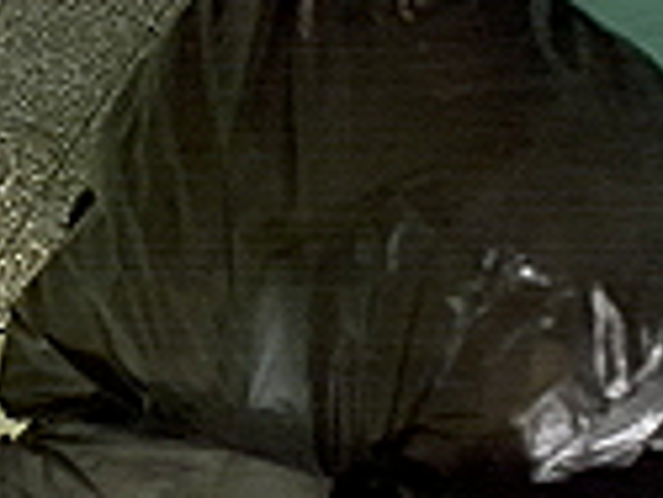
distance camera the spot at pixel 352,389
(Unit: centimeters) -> 12.5
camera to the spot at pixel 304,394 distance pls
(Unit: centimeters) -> 12.8
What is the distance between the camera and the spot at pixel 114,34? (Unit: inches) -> 29.6
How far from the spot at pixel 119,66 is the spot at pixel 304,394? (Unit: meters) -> 0.774
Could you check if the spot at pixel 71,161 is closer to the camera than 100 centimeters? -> yes
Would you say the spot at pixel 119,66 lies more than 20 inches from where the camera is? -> yes
